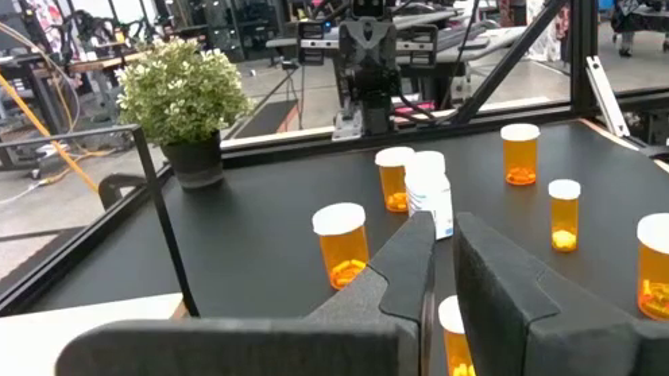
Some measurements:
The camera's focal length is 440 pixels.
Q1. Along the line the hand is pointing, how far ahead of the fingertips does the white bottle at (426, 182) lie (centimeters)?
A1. Around 30.1 cm to go.

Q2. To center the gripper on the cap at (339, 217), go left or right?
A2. Left.

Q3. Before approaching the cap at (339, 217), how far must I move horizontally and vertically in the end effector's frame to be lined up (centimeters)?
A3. The in-plane displacement from the gripper axis to the cap at (339, 217) amounts to 6.4 cm left and 12.2 cm down.

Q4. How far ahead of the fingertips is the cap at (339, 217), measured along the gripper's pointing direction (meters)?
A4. The cap at (339, 217): 0.247 m.

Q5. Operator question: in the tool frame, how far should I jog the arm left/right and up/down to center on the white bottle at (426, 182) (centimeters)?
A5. It's 1.6 cm right and 11.2 cm down in the gripper's frame.

